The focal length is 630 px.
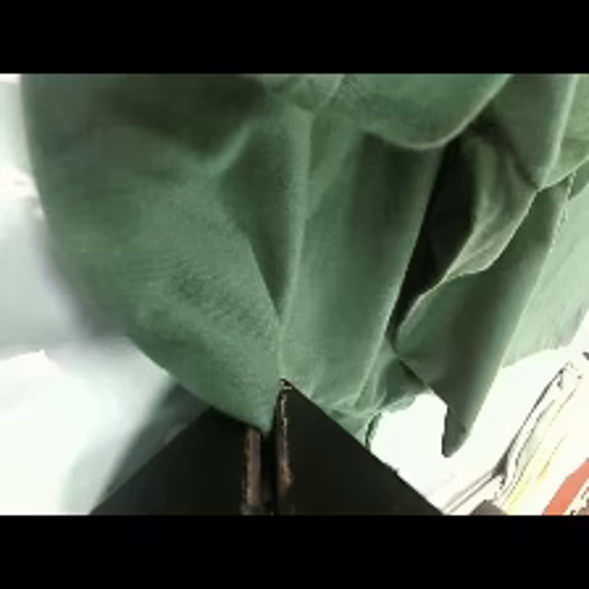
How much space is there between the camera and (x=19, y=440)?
151 mm
